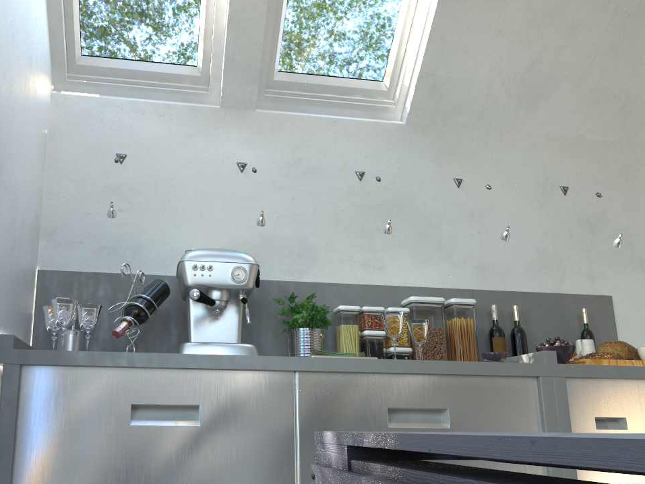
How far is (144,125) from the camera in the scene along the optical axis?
2.84 m

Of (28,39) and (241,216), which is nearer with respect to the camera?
(28,39)

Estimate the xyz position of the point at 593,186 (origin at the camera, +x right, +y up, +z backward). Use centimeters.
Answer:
(145, 29, -344)

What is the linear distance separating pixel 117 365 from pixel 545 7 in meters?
2.62

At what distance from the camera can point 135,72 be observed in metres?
2.94

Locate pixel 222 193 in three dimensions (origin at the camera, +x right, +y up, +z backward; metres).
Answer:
(-0.48, 0.24, -2.85)

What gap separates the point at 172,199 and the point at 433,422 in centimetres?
152

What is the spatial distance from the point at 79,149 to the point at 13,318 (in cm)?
96

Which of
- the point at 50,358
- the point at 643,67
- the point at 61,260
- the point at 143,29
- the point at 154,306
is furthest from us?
the point at 643,67

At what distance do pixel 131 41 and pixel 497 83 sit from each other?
1.86 m

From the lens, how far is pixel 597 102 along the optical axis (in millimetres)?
3428

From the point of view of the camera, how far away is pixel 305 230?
2.91 metres

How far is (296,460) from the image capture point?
2042mm

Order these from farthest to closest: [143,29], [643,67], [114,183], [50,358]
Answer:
1. [643,67]
2. [143,29]
3. [114,183]
4. [50,358]

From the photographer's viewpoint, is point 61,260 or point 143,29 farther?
point 143,29

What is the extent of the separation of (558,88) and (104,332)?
262 centimetres

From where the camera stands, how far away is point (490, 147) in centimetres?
334

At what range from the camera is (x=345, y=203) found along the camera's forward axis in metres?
3.01

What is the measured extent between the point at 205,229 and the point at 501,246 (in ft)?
4.98

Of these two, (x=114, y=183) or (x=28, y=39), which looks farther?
(x=114, y=183)

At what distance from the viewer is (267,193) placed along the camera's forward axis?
2910mm

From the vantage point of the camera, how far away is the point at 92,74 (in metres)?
2.90

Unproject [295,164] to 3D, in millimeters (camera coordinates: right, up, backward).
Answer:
(-134, 387, -3001)
